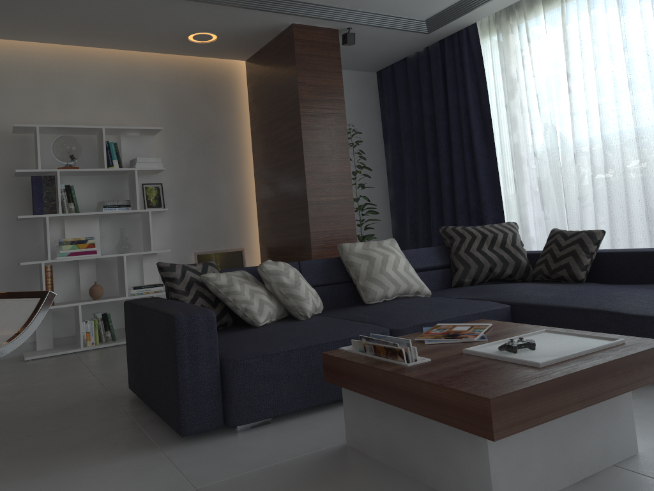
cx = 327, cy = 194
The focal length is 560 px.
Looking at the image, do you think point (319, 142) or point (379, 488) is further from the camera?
point (319, 142)

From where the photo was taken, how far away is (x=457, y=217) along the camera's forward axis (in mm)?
5388

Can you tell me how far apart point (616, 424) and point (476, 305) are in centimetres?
136

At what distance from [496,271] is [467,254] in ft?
0.73

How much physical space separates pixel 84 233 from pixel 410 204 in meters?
3.21

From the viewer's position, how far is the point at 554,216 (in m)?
4.63

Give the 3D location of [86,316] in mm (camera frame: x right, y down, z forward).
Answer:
(-2039, 1031, 4783)

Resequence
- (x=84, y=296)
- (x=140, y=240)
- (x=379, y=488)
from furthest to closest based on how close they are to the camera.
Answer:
(x=140, y=240) > (x=84, y=296) > (x=379, y=488)

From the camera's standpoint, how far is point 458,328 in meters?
2.18

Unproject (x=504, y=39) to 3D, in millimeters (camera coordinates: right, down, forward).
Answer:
(1557, -1362, 4957)

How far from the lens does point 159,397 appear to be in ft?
7.99

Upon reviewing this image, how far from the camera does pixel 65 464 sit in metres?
2.08

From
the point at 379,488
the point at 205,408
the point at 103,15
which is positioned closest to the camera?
the point at 379,488

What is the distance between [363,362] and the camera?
1.81 m

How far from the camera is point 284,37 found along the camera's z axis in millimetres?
4890

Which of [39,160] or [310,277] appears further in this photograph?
[39,160]

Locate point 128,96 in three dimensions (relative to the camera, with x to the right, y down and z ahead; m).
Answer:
(-1.81, -0.89, 5.14)

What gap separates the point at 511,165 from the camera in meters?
5.01

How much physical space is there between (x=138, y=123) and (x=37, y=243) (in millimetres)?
1356

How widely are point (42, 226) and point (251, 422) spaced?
3250 mm

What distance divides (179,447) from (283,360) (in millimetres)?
507

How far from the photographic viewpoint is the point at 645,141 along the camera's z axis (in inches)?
155

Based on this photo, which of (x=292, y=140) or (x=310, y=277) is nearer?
(x=310, y=277)
